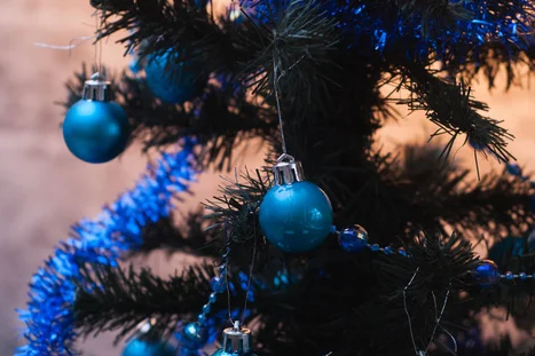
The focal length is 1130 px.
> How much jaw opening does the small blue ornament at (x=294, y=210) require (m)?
Probably around 0.029 m.
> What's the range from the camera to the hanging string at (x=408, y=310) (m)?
Its depth is about 0.488 m.
